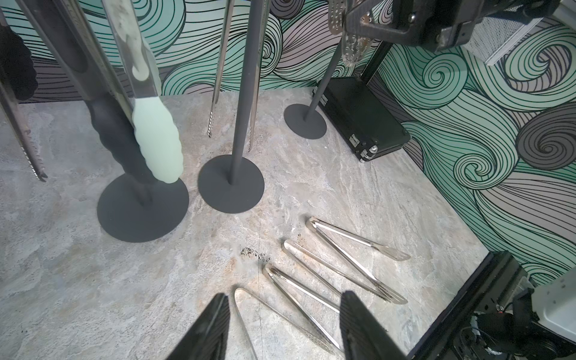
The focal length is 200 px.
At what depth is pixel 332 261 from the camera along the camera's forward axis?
0.422 m

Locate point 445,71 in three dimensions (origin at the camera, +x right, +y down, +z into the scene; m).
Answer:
(0.509, -0.332, 0.637)

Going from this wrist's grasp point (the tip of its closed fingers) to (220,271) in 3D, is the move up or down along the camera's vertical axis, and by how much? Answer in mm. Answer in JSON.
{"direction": "down", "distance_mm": 92}

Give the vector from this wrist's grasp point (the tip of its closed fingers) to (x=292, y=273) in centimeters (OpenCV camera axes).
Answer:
(1.6, 11.0, 29.0)

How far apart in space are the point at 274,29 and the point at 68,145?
0.526 metres

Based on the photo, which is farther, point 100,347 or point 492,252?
point 492,252

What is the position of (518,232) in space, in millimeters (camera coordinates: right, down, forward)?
(679, 130, 583)

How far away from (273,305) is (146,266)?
215 millimetres

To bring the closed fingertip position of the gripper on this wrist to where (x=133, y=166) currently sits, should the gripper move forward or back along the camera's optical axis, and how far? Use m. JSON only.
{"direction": "forward", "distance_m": 0.094}

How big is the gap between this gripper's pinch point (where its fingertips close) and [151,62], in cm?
18.7

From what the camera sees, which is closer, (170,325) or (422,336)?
(170,325)

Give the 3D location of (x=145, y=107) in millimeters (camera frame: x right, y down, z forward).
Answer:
(-112, -57, 162)

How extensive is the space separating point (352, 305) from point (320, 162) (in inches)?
19.38

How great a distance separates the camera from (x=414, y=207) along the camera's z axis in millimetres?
581

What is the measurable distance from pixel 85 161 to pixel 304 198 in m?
0.437

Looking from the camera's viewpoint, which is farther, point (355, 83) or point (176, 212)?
point (355, 83)

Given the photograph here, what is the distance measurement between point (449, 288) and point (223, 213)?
1.802 ft

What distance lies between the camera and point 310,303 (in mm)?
366

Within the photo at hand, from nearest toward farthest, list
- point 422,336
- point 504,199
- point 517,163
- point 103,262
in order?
point 103,262 < point 422,336 < point 517,163 < point 504,199

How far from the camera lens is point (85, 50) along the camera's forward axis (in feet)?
0.437

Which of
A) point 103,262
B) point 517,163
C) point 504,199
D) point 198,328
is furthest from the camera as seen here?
point 504,199

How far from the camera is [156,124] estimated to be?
6.80 inches

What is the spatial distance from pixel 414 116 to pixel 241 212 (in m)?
0.712

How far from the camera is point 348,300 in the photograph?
8.6cm

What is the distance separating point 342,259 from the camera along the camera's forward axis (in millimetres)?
430

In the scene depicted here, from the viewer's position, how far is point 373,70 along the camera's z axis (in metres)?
0.817

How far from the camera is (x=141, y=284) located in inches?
12.20
